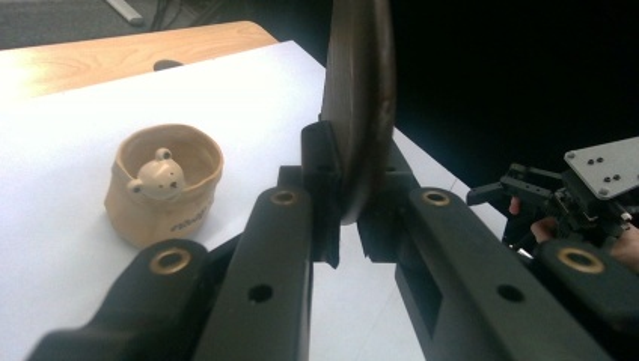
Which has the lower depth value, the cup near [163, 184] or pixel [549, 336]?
pixel [549, 336]
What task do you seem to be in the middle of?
You seem to be holding a dark object in your gripper and moving it over the table, perhaps to put it in the pot.
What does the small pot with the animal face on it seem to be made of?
Ceramic or clay
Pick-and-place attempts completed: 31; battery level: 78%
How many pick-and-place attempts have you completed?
31 attempts
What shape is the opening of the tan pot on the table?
The opening of the pot is roughly round.
